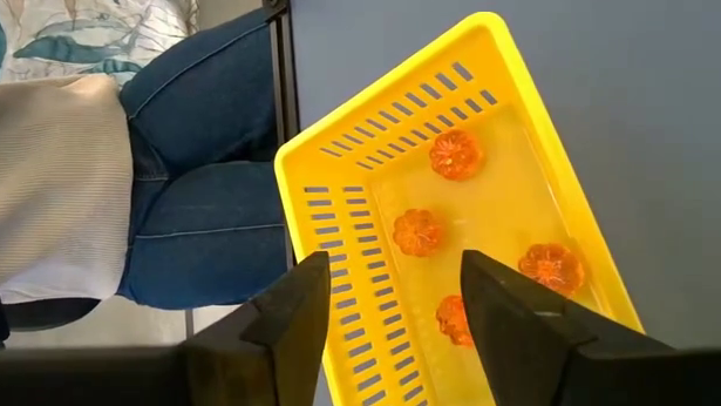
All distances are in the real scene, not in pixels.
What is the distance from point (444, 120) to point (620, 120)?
69 mm

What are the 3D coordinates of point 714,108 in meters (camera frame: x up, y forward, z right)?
(0.032, 0.129, 0.121)

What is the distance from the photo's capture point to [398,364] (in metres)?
0.18

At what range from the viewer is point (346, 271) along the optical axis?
18.5cm

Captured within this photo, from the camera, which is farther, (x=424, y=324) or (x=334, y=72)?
(x=334, y=72)

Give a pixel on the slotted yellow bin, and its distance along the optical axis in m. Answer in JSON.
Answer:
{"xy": [376, 285], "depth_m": 0.193}

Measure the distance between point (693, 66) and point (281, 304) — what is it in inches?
6.31

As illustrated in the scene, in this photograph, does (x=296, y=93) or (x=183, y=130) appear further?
(x=183, y=130)

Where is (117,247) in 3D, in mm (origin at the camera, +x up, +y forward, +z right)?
(-62, 539, -343)

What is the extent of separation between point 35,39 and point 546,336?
6.021 feet

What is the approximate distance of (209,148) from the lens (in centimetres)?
56.4

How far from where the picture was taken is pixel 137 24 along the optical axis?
1.59 metres

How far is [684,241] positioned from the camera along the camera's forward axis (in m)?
0.13

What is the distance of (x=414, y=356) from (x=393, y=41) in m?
0.17

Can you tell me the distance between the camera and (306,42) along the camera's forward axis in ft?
0.84

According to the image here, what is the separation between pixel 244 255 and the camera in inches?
19.67

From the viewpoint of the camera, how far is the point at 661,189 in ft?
0.45

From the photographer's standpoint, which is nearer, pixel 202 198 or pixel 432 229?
pixel 432 229
